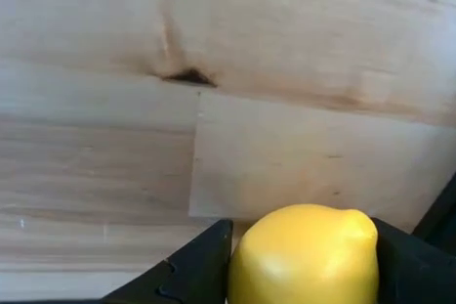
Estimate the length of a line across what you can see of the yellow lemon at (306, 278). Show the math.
Real size ≈ 4.1 cm
Opposite edges: (228, 278), (378, 278)
Apparent size = 378 - 228 = 150 px
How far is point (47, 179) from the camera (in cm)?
8.7
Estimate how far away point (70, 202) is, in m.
0.093
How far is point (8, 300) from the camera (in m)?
0.118
